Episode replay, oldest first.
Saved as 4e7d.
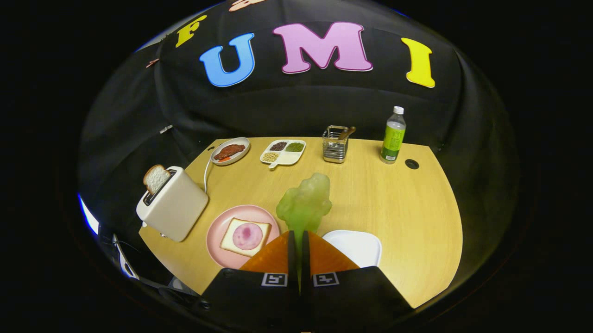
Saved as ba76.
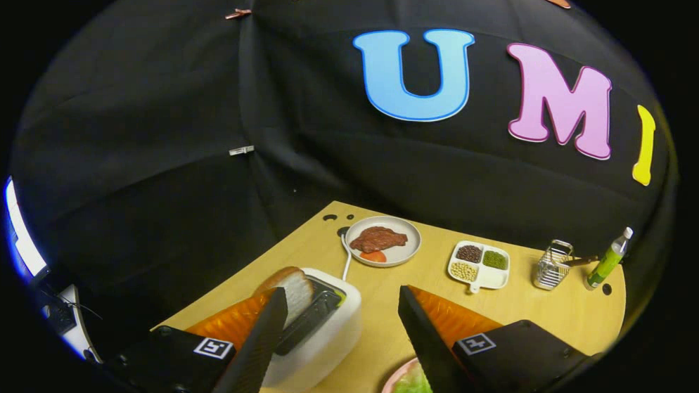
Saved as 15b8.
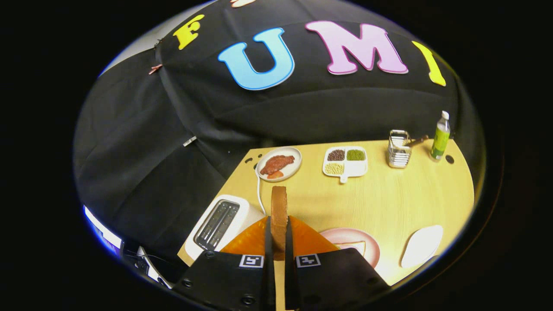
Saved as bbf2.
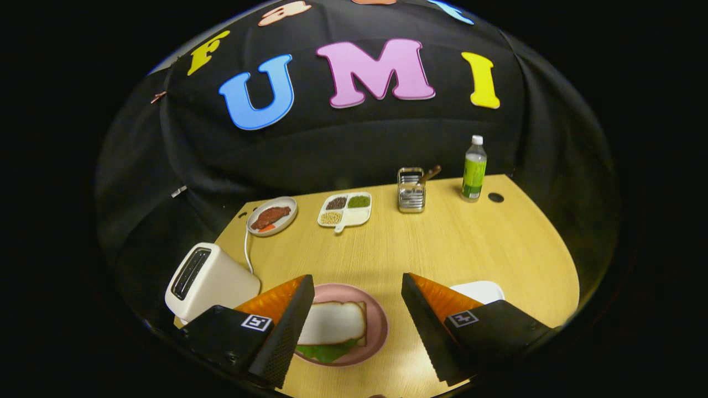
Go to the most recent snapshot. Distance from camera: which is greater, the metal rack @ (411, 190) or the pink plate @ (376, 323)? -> metal rack
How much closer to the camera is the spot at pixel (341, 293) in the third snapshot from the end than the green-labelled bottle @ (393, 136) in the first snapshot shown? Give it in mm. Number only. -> 90
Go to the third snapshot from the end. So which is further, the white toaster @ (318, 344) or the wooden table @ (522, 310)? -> wooden table
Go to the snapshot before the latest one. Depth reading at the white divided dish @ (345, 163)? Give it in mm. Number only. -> 447
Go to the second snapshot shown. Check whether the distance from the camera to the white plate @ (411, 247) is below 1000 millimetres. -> yes
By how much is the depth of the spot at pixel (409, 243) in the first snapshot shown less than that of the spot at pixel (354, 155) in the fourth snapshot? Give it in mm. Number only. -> 381
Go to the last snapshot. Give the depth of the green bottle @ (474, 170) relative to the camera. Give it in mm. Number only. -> 388
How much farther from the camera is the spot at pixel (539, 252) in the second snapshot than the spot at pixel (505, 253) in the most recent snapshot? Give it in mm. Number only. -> 196
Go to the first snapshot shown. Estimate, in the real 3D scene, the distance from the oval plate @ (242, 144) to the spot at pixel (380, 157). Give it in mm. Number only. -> 598
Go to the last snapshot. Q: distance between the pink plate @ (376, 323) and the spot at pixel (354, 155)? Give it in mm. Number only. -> 567
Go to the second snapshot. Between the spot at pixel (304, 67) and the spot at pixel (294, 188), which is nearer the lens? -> spot at pixel (304, 67)
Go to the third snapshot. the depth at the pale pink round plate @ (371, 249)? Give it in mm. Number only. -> 200
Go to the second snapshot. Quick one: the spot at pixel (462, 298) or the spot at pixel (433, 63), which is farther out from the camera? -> spot at pixel (433, 63)
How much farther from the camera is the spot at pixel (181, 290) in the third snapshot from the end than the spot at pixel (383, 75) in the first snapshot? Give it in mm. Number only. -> 287
